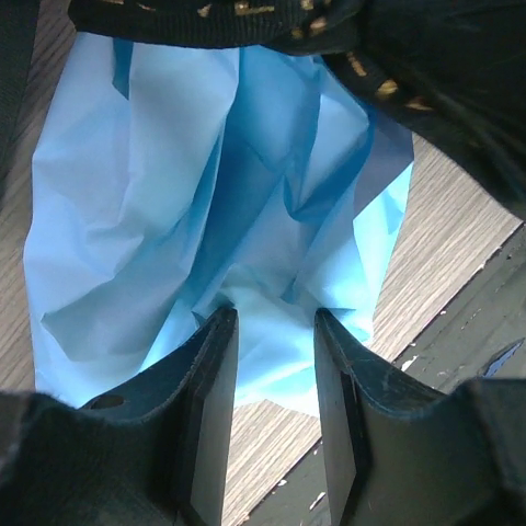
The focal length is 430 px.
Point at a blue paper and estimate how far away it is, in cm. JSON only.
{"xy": [196, 232], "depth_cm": 10.6}
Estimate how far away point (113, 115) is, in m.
0.088
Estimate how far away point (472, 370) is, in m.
0.242
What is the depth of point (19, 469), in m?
0.031
